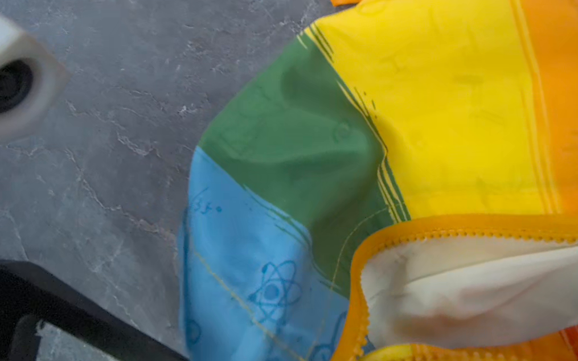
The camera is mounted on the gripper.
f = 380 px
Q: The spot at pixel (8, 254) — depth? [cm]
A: 30.8 cm.
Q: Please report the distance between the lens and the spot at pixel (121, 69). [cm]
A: 28.4 cm.
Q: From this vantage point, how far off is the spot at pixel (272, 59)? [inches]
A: 8.4 in.
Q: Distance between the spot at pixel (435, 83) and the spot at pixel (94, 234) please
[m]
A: 0.228 m.
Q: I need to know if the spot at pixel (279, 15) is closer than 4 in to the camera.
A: No.
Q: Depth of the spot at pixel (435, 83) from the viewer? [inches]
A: 4.7 in.
